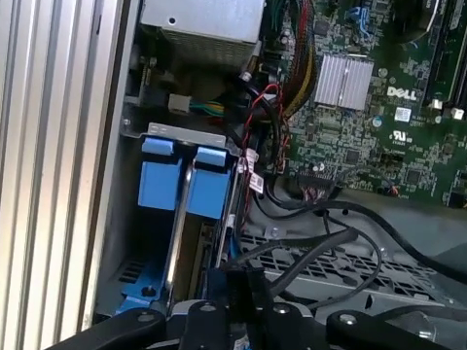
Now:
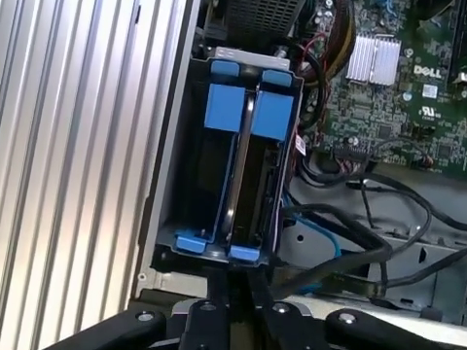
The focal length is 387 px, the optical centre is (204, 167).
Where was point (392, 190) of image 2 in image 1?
[357, 214]
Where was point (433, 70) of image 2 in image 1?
[408, 92]
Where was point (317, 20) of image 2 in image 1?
[285, 40]
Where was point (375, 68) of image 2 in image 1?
[344, 92]
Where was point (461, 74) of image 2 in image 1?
[435, 100]
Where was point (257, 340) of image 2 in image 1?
on the gripper
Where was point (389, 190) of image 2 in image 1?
[354, 213]
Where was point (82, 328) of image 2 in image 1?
[59, 335]
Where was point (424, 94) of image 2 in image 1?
[396, 118]
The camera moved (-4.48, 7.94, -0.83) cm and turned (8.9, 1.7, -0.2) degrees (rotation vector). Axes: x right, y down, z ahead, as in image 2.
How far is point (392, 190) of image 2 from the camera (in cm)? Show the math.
Same point in image 1: (357, 214)
Lens distortion: small
With the camera's turn undone = (357, 214) rotated by (-8.9, -1.7, 0.2) degrees = (348, 276)
Shift in y = 276 - 190 = 86 px
Pixels from centre = 276 - 167 = 109 px
Depth = (focal length × move down - pixels from centre × move ahead) / shift = (387 × 7.94 - 109 × (-0.83)) / 86 = (3072.78 - (-90.47)) / 86 = 3163.25 / 86 = 36.8 cm
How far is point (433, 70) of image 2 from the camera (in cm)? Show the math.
Same point in image 1: (408, 92)
Lens distortion: small
With the camera's turn undone = (408, 92) rotated by (-8.9, -1.7, 0.2) degrees = (390, 154)
Shift in y = 154 - 70 = 84 px
Pixels from centre = 154 - 167 = -13 px
Depth = (focal length × move down - pixels from centre × move ahead) / shift = (387 × 7.94 - (-13) × (-0.83)) / 84 = (3072.78 - 10.79) / 84 = 3061.99 / 84 = 36.5 cm
